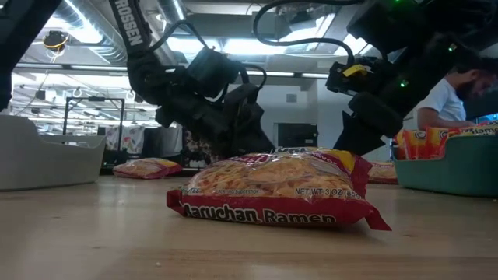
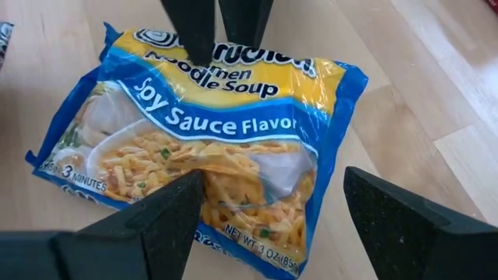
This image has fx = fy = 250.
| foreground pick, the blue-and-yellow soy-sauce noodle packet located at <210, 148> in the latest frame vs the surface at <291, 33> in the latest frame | The blue-and-yellow soy-sauce noodle packet located at <210, 148> in the latest frame |
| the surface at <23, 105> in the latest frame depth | 6in |
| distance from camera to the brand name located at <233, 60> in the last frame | 5in |
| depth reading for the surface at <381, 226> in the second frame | 3in |
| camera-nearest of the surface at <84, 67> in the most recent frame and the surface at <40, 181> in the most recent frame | The surface at <40, 181> in the most recent frame |
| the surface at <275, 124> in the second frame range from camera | 4in |
